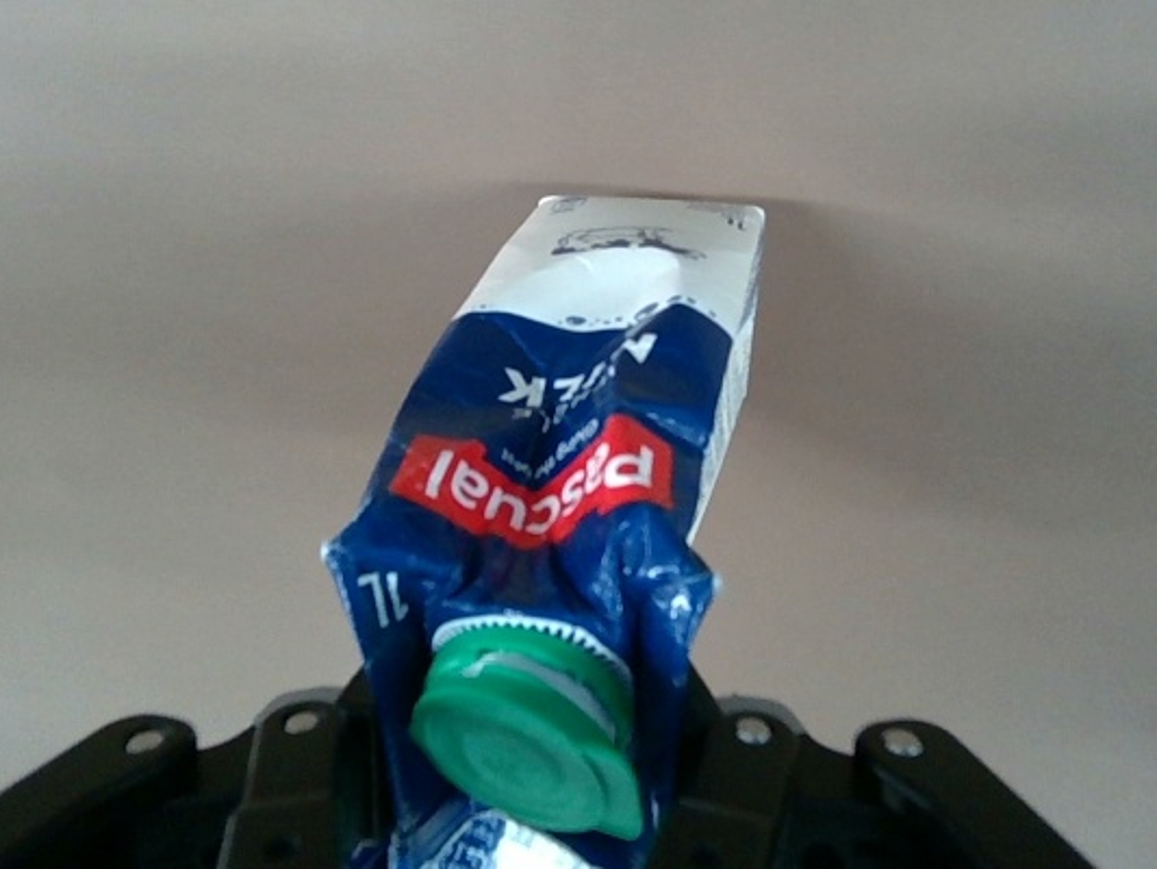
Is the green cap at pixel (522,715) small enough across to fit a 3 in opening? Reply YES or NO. YES.
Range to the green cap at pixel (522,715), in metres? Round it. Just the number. 0.11
